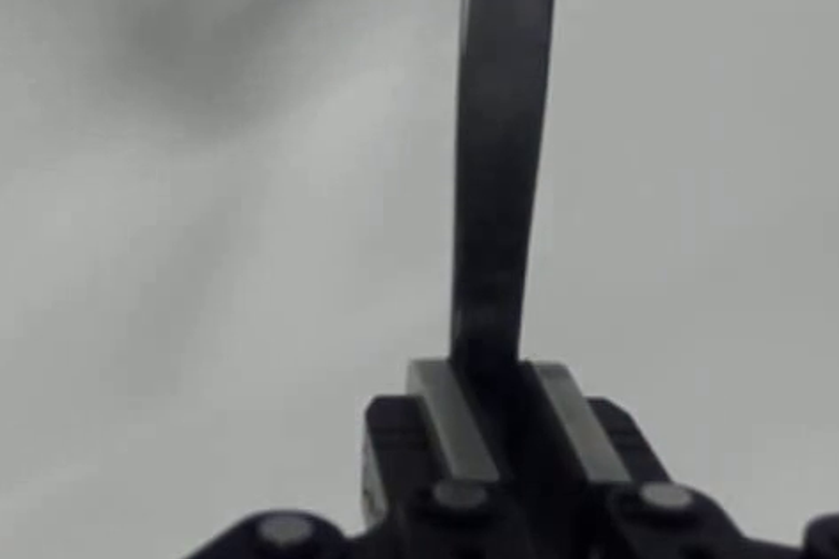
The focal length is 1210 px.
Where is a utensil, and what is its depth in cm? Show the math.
Location: (511, 15)
Endpoints: (462, 21), (552, 27)
Span in pixels = √((552 - 462)² + (27 - 21)²) = 90 px
Actual span ≈ 1.1 cm
Distance from the camera = focal length · actual span / span in pixels = 1210 · 1.1 / 90 = 14.8 cm
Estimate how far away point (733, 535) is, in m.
0.120
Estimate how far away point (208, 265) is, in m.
0.194
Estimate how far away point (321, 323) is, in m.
0.214
